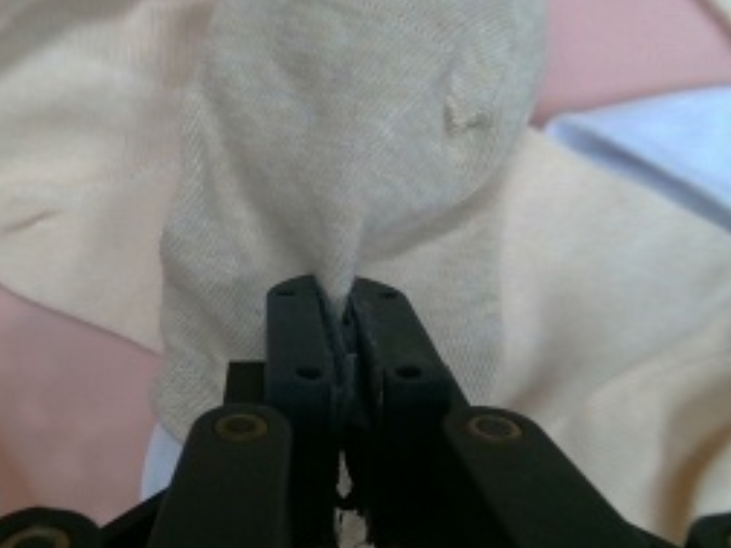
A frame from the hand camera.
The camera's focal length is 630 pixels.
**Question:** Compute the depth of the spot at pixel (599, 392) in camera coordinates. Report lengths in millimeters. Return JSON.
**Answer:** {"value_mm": 133}

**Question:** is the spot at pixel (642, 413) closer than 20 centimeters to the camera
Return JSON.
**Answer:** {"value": true}

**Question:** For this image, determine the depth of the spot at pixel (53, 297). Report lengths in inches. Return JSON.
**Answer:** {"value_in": 5.2}

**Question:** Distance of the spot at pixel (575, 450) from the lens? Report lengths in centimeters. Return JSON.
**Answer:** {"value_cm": 13.3}

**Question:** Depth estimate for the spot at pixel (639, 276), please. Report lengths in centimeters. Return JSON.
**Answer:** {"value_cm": 13.0}

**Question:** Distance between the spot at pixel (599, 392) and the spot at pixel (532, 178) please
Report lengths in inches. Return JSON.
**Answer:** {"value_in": 1.8}

